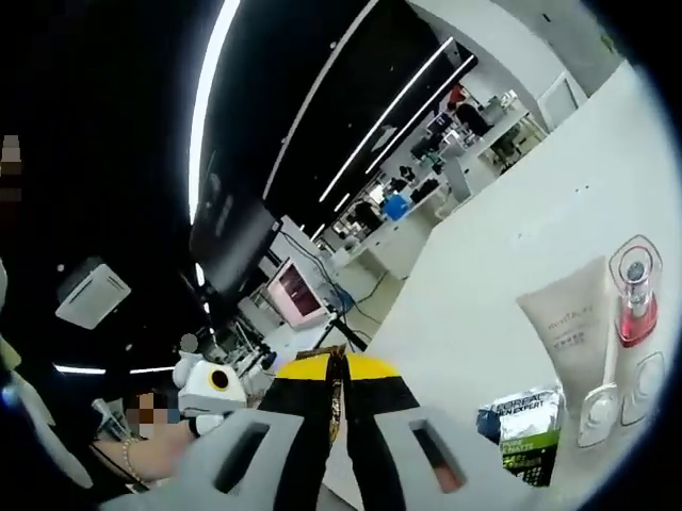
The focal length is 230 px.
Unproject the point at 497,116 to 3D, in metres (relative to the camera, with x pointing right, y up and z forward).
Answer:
(2.565, 2.259, 2.419)

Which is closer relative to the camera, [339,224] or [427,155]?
[427,155]

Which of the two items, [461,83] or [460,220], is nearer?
[460,220]

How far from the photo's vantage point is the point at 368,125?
14.047 ft

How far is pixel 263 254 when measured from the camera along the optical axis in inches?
27.42

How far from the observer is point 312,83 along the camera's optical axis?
2234 millimetres

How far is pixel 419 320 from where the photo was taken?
1.789 ft

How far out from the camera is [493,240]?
51.8 centimetres

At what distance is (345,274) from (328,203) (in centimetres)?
250.0

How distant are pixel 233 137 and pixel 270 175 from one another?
3.881ft

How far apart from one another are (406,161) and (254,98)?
13.768ft

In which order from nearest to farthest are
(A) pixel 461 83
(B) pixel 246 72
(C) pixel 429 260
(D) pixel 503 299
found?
(D) pixel 503 299 → (C) pixel 429 260 → (B) pixel 246 72 → (A) pixel 461 83

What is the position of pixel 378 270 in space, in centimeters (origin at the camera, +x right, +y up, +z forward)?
(73.7, -26.2, 402.3)

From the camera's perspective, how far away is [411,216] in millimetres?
2665

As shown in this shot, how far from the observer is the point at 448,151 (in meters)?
2.896

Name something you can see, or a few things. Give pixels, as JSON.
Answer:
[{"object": "white tube", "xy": [568, 319]}, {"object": "white table", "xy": [597, 192]}, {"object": "dark sachet pack", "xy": [528, 421]}, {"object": "white container", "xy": [645, 389]}, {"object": "bracelet", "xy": [130, 456]}, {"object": "pink-red core", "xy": [636, 287]}]

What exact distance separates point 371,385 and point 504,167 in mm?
3662

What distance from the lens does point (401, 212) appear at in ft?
9.245
